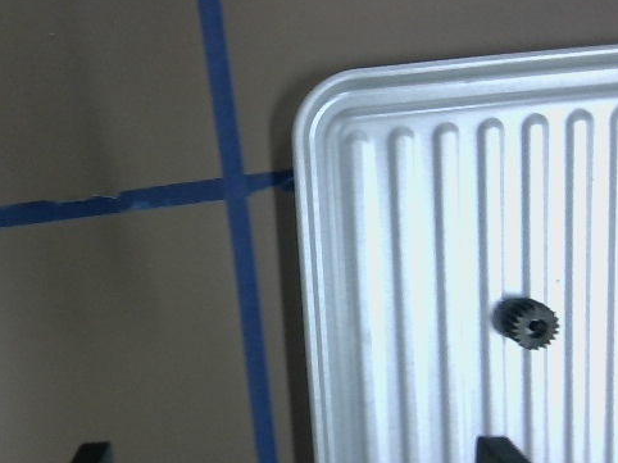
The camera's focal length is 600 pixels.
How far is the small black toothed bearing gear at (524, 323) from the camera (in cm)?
28.6
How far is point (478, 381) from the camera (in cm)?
28.4
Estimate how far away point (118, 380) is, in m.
0.28
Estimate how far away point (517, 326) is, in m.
0.27
